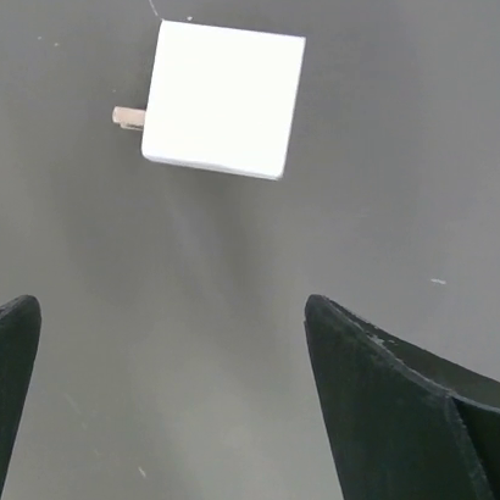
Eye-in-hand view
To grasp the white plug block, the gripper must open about 2.1 inches.
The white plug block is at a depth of 7.0 inches.
